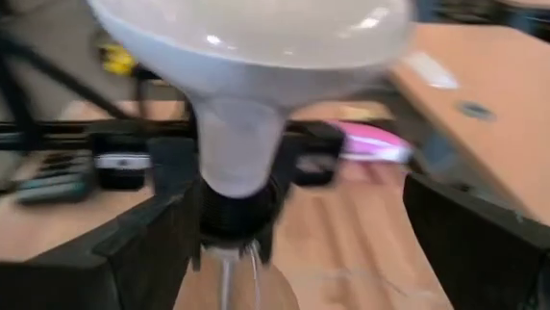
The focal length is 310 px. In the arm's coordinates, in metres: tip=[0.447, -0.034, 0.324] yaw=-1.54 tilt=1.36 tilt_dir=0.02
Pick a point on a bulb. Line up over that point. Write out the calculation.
Bulb: pixel (248, 21)
Going straight down, the gripper lands: below the picture
Offset right in the picture ≈ -0.021 m
Offset up in the picture ≈ 0.018 m
Picture right, in the arm's axes = (cos(yaw), sin(yaw)) = (cos(-1.54), sin(-1.54)) = (0.031, -1.000)
Picture up, in the arm's axes = (-sin(yaw), cos(yaw)) = (1.000, 0.031)
Move = offset right × picture right + offset up × picture up = -0.021 × (0.031, -1.000) + 0.018 × (1.000, 0.031) = (0.017, 0.022) m
Target = tip + move = (0.447, -0.034) + (0.017, 0.022) = (0.464, -0.012) m
Distance to move = √(0.017² + 0.022²) = 0.028 m
Lined up before moving (within 0.02 m)? 0.028 ≥ 0.02, so no
